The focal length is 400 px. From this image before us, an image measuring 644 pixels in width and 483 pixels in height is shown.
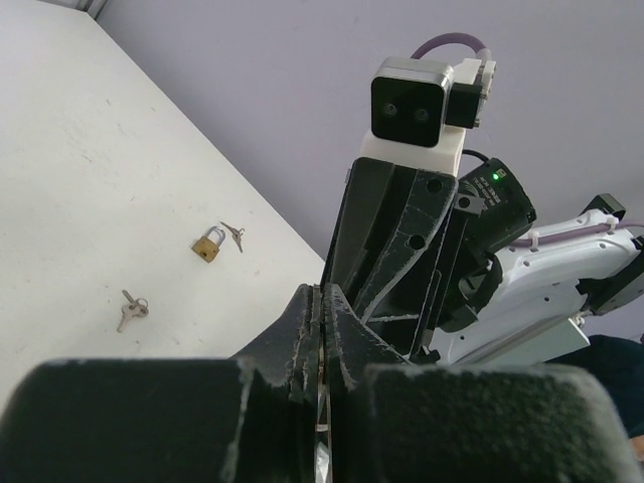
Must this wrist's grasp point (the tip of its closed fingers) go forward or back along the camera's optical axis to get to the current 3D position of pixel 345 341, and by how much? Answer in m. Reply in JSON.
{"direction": "back", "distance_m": 0.060}

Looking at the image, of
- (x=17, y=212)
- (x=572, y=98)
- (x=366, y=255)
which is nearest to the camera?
(x=366, y=255)

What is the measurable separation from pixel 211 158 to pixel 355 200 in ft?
1.801

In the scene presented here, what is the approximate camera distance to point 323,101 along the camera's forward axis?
2.342ft

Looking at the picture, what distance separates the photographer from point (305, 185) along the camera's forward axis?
2.538 ft

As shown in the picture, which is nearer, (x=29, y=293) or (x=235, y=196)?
(x=29, y=293)

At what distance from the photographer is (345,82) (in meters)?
0.696

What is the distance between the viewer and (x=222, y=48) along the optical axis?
2.340 feet

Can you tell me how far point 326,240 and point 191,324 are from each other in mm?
416

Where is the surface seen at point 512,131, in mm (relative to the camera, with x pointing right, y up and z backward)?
(325, 195, -669)

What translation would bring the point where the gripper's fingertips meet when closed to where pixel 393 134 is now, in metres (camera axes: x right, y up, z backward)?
(0.041, 0.081, -0.075)

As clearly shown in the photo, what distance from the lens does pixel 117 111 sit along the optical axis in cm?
57.4

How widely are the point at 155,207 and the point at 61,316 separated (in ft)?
0.675

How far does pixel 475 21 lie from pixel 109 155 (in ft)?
1.920

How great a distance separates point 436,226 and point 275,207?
626 mm

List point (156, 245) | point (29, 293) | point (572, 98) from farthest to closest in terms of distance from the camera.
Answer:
1. point (572, 98)
2. point (156, 245)
3. point (29, 293)

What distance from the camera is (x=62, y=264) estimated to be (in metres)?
0.360

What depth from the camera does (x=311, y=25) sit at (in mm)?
674

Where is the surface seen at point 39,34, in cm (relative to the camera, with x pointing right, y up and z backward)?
(-40.1, 29.9, -55.3)

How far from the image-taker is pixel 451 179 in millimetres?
203

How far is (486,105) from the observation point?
2.172 ft

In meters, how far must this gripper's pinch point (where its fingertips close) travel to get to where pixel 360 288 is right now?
0.041

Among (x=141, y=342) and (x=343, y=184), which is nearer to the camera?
(x=141, y=342)

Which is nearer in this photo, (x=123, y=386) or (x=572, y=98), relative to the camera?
(x=123, y=386)

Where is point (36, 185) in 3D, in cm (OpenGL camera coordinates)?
(-28.7, 6.0, -39.2)

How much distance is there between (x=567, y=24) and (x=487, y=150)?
21.2 centimetres

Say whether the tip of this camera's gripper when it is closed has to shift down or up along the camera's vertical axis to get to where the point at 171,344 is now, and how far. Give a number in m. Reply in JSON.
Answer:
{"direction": "down", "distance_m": 0.081}
